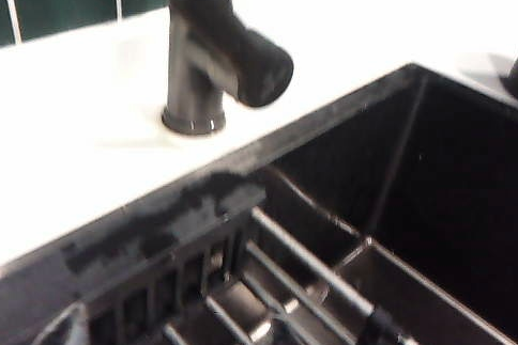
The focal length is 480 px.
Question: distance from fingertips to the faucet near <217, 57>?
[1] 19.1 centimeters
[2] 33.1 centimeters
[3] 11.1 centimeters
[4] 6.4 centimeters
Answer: 1

